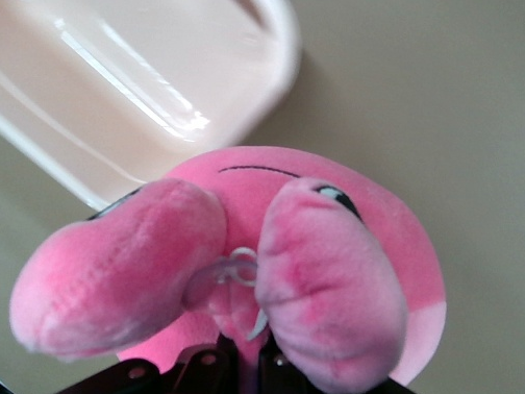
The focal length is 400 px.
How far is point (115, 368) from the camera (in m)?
0.111
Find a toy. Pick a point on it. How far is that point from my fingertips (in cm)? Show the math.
Where the fingertips would meet: pixel (258, 330), depth ≈ 16.4 cm
Toy: pixel (261, 254), depth ≈ 10.8 cm
Ahead = object depth - fingertip depth = 10.8 - 16.4 = -5.6 cm
Right of the fingertips ≈ 0.5 cm
Down from the fingertips ≈ -4.1 cm
Distance = √(ahead² + right² + down²) = √((-5.6)² + 0.5² + (-4.1)²) = 7.0 cm
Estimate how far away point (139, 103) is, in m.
0.448
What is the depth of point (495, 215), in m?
0.449
